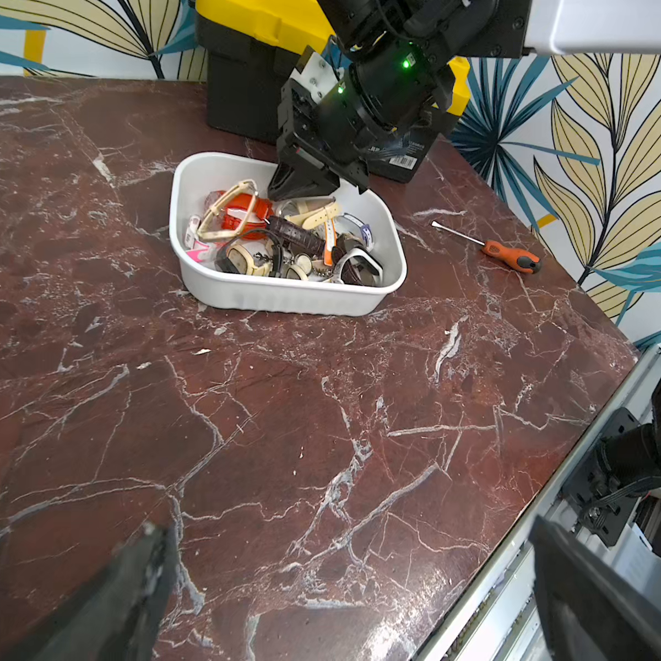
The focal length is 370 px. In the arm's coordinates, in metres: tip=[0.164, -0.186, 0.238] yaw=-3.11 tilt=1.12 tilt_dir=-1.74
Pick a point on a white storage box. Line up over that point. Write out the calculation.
White storage box: pixel (207, 171)
Spot straight below the gripper: (230, 583)
Gap right in the picture ≈ -0.094 m
Gap up in the picture ≈ 0.341 m
Picture right, in the arm's axes = (cos(yaw), sin(yaw)) = (cos(-3.11), sin(-3.11)) = (-1.000, -0.032)
Picture up, in the arm's axes = (-sin(yaw), cos(yaw)) = (0.032, -1.000)
Move = gap right · picture right + gap up · picture up = -0.094 · (-1.000, -0.032) + 0.341 · (0.032, -1.000) = (0.105, -0.338) m
Goal = tip + move = (0.164, -0.186) + (0.105, -0.338) = (0.269, -0.524) m
Length of the move = √(0.105² + (-0.338)²) = 0.354 m
Lined up before moving (within 0.02 m)? 0.354 ≥ 0.02, so no
